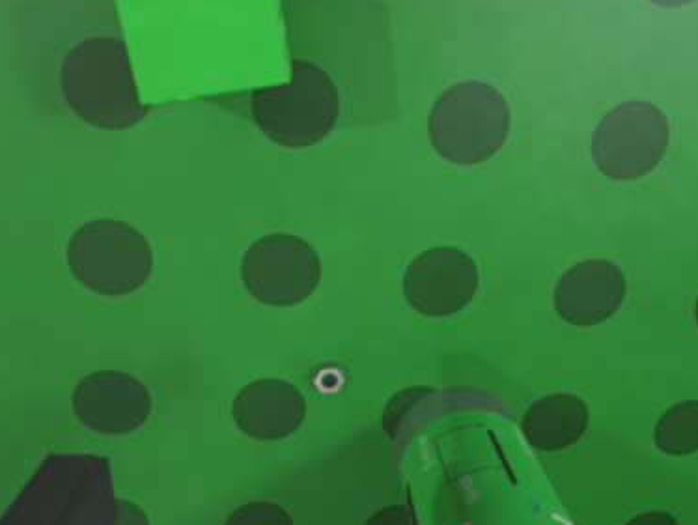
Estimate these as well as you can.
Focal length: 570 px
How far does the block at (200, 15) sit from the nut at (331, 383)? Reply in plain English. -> Straight-line distance, the nut at (331, 383) to the block at (200, 15): 13.8 centimeters.
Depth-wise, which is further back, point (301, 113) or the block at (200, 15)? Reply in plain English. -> For point (301, 113) versus the block at (200, 15), the deeper object is point (301, 113).
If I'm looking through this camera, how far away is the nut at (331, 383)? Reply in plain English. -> Looking through the camera, the nut at (331, 383) is about 21.8 centimeters away.
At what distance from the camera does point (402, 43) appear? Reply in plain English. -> The distance from the camera to point (402, 43) is 17.6 centimeters.
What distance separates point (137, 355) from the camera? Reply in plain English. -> In camera coordinates, point (137, 355) has a depth of 21.0 centimeters.
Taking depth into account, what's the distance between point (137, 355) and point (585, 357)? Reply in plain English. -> The real-world distance between point (137, 355) and point (585, 357) is approximately 16.9 centimeters.
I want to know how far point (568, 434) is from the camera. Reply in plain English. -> Point (568, 434) is at a depth of 24.0 centimeters.
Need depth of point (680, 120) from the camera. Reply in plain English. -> Point (680, 120) lies at roughly 19.3 centimeters from the camera.
